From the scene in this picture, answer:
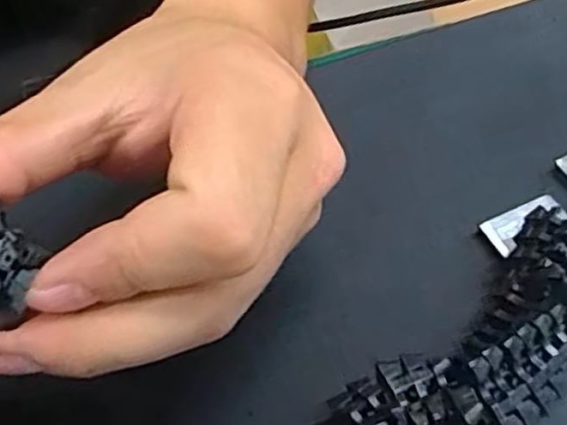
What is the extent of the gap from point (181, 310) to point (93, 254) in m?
0.023

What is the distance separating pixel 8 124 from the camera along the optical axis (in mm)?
151

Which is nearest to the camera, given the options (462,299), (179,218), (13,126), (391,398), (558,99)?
(179,218)

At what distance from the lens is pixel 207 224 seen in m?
0.126

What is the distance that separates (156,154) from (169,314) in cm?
4.3

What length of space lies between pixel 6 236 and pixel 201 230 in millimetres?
47

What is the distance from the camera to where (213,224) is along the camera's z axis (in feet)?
0.412

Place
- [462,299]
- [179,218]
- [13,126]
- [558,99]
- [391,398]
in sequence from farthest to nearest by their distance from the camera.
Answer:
1. [558,99]
2. [462,299]
3. [391,398]
4. [13,126]
5. [179,218]

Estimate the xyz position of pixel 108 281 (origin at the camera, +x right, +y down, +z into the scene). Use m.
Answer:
(-0.034, 0.013, 0.134)

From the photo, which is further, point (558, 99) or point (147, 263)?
point (558, 99)

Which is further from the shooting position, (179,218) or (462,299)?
(462,299)

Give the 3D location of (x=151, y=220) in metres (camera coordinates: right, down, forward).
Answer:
(-0.025, 0.002, 0.129)

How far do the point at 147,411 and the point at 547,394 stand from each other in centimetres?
11.4

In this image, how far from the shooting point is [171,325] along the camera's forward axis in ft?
0.472

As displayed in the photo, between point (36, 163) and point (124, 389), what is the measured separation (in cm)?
8.8

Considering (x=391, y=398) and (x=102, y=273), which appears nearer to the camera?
(x=102, y=273)

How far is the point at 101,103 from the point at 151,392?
0.095 m

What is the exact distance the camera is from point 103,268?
0.132 m

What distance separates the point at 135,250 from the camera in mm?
130

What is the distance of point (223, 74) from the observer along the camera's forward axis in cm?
14.8

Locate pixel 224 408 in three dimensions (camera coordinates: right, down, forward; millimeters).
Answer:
(-18, 59, 207)

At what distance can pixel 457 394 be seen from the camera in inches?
6.96

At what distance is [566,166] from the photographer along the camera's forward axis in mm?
241
